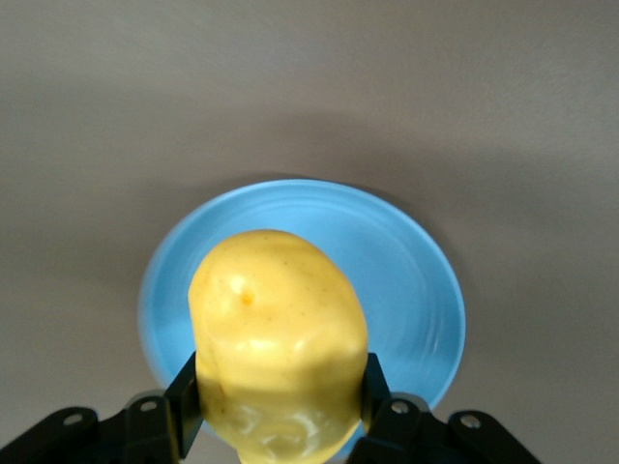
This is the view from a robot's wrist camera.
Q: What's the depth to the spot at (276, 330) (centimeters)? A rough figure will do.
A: It's 12 cm away.
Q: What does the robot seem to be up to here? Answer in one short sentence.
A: It seems to be moving a lumpy object onto or off a plate.
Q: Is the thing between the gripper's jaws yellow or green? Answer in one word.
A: Yellow
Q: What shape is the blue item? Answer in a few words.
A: Round, like a disc
